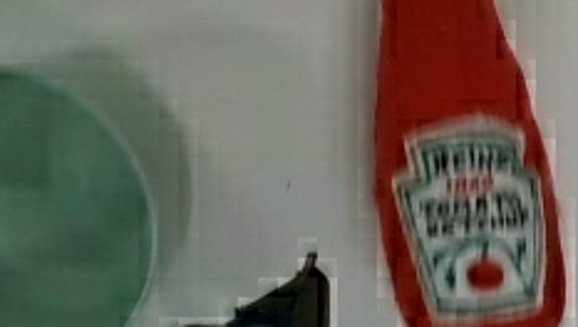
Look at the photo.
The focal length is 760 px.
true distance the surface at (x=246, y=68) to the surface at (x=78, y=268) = 0.114 m.
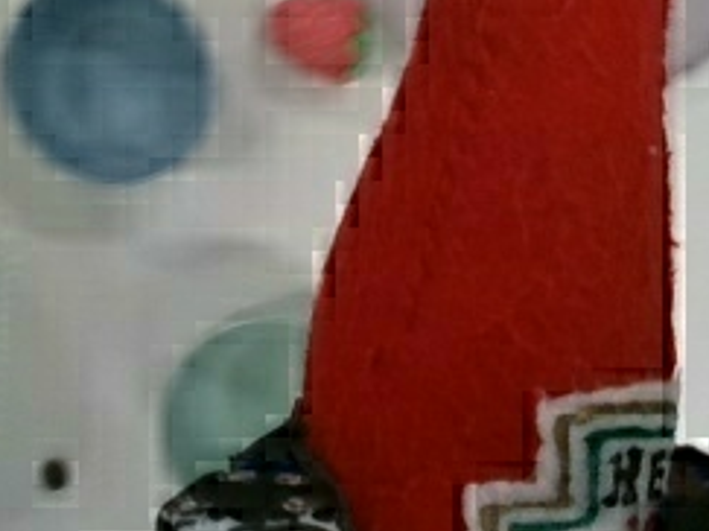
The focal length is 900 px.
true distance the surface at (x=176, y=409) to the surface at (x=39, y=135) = 0.170 m.
